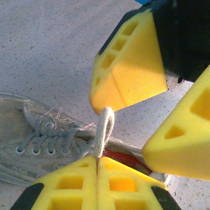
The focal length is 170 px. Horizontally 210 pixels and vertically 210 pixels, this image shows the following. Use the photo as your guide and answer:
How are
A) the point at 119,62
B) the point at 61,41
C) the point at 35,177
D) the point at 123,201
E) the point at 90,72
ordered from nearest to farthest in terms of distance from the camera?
the point at 123,201, the point at 119,62, the point at 35,177, the point at 90,72, the point at 61,41

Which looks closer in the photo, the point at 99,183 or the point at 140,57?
the point at 99,183

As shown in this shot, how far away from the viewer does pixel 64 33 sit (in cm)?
34.9

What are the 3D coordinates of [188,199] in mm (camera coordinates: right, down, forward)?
(117, 133, 245)

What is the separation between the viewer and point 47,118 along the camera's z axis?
7.54 inches

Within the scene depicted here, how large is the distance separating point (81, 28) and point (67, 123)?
26.5 centimetres

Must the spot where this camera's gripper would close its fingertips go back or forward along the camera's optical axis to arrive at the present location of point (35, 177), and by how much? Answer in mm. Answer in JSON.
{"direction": "forward", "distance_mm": 64}

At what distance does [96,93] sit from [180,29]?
0.07 metres

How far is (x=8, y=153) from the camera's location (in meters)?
0.16

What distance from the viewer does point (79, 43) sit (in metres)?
0.35

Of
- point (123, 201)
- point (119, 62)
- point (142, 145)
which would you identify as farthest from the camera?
point (142, 145)

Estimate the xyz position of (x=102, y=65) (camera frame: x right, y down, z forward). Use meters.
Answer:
(-0.001, -0.024, 0.106)

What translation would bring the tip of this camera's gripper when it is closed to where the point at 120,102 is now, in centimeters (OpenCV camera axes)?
(1.4, -3.6, 1.6)

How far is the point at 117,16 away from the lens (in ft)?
1.49

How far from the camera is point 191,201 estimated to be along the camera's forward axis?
0.24m

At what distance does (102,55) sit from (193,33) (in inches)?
2.24

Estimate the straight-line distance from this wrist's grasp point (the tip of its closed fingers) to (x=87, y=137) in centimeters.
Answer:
6.9

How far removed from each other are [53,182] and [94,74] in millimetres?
65

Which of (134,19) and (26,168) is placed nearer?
(134,19)

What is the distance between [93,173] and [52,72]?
0.811ft

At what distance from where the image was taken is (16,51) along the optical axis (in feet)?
0.94

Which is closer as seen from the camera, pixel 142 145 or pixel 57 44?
pixel 142 145

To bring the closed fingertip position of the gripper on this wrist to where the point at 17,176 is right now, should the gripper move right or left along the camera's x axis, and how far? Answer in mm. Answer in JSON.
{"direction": "left", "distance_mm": 79}

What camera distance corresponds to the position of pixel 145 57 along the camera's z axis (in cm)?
10.5

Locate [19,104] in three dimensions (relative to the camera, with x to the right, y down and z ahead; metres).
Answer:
(-0.099, 0.000, 0.190)

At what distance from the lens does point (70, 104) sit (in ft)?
0.87

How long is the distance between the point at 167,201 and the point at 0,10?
0.42m
